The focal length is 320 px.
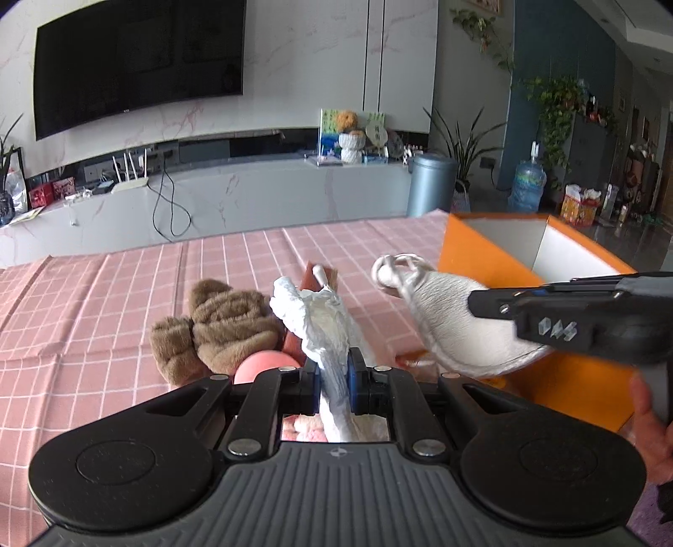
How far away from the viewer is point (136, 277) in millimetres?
407

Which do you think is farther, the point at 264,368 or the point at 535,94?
the point at 535,94

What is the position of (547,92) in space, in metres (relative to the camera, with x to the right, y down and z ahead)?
(1.646, -1.480, 1.715)

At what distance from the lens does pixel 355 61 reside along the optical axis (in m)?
1.44

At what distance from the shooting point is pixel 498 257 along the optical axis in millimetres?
278

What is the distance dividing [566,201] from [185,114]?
2.84 meters

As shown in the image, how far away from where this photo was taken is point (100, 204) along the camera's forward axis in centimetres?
115.2

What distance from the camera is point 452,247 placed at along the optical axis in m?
0.35

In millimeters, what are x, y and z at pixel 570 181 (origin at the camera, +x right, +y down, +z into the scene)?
(2017, -867, 2065)

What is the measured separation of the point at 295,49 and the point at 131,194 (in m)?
1.11

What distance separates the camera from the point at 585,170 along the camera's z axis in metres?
2.08

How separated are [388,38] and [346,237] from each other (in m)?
1.62

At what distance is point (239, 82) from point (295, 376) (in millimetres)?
1590

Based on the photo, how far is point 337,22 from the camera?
50.54 inches

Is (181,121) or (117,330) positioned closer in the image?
(117,330)

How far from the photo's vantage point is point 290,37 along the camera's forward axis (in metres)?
1.27

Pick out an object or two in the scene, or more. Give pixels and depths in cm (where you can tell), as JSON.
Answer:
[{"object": "crumpled white cloth", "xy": [319, 319], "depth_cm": 13.3}, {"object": "pink ball", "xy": [263, 366]}, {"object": "pink checked tablecloth", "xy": [104, 303], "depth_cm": 34.8}, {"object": "brown plush cloth", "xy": [218, 324], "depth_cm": 25.4}, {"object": "long grey counter", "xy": [253, 197], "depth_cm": 144.3}, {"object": "grey bin", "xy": [431, 184], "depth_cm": 151.1}]

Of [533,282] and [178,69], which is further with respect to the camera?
[178,69]
